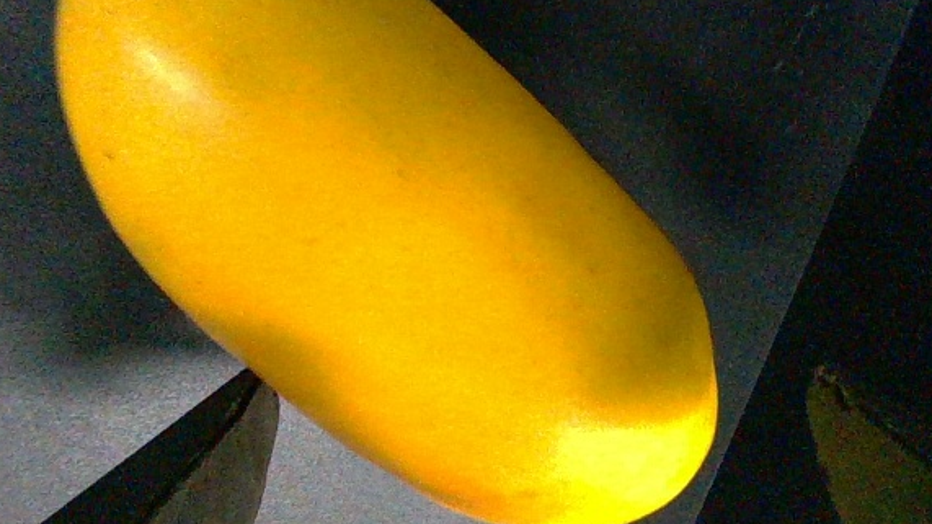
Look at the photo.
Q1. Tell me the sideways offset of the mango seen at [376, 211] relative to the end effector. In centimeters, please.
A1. left: 1.8

